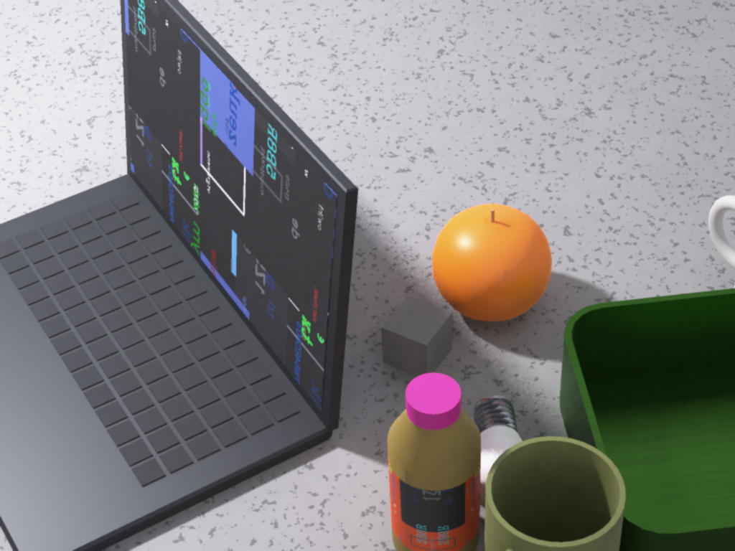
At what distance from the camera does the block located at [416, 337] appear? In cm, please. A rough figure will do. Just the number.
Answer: 95
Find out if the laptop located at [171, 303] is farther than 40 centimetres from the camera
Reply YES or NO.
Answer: YES
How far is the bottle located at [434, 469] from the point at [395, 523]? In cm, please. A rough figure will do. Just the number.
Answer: 7
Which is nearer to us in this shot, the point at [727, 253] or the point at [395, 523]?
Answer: point at [395, 523]
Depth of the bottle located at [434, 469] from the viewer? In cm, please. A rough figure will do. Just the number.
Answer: 80
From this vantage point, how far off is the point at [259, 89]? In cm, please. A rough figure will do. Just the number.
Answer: 88
